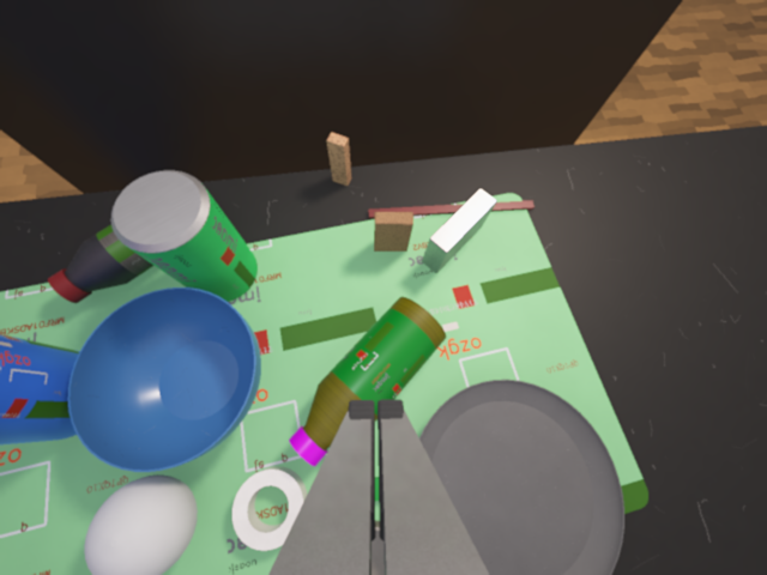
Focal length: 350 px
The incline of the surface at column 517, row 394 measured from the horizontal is 27 degrees.
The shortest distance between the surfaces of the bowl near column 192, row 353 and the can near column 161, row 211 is 0.2 inches.
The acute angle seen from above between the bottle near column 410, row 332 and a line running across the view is 48 degrees.
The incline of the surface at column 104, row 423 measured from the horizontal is 72 degrees.
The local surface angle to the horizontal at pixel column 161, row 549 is 51 degrees.
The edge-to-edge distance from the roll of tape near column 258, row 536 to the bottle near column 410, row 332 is 0.8 inches.
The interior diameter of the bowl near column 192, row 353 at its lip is 5.2 inches.
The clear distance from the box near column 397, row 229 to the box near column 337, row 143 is 3.0 inches.
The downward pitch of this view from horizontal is 70 degrees.
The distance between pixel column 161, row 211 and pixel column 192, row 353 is 5.6 inches.
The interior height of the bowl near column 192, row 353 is 2.2 inches.
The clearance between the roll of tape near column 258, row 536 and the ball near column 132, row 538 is 1.0 inches.
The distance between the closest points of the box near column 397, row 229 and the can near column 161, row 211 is 4.7 inches.
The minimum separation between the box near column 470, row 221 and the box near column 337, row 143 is 4.8 inches.
